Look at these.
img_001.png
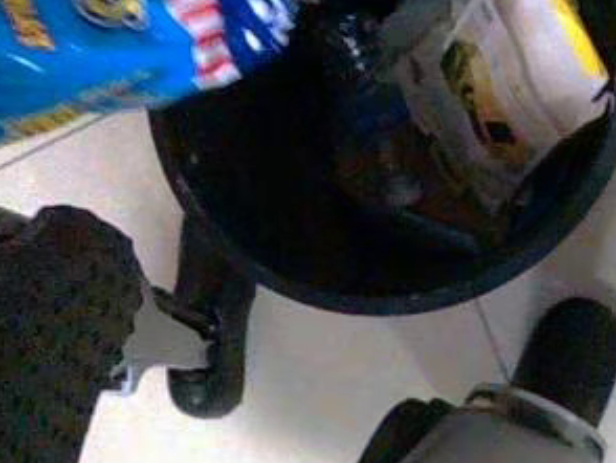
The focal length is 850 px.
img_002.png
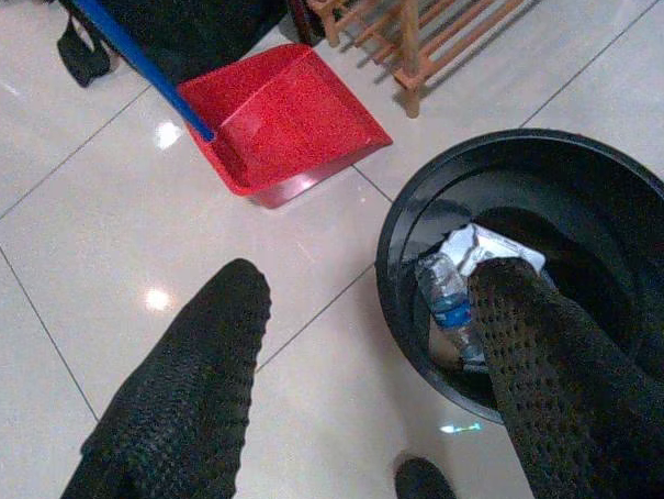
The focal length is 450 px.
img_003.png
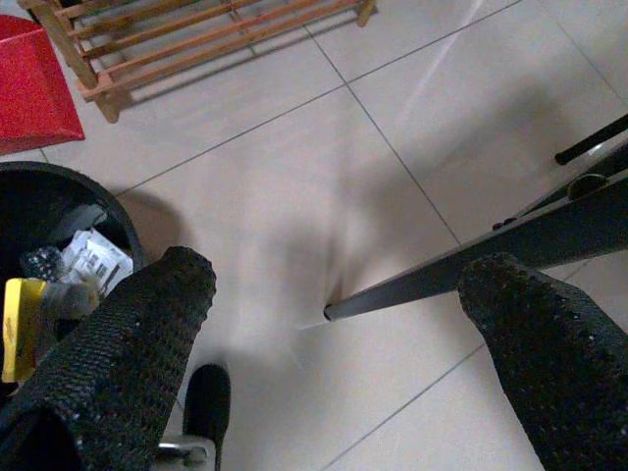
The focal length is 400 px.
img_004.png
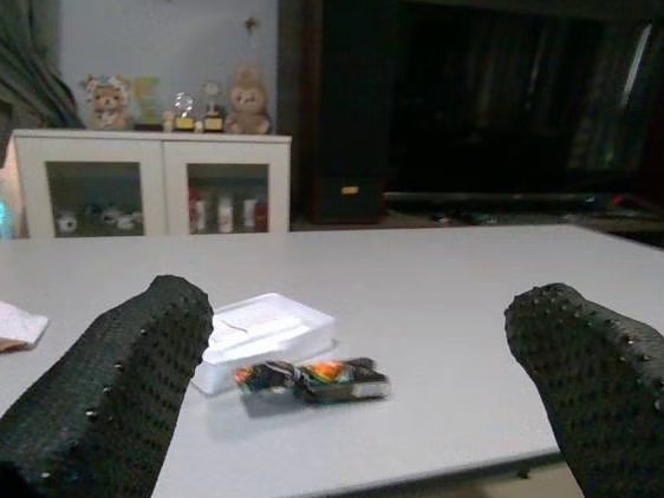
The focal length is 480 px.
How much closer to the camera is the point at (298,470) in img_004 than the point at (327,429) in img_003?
32.9 cm
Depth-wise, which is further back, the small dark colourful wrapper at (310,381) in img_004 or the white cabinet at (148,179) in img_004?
The white cabinet
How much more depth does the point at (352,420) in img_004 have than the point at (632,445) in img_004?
27.9 cm
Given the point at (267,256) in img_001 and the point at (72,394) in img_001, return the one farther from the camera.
The point at (267,256) in img_001
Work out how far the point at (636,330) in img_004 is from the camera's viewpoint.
7.5 cm
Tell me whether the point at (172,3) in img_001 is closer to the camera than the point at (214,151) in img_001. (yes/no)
Yes
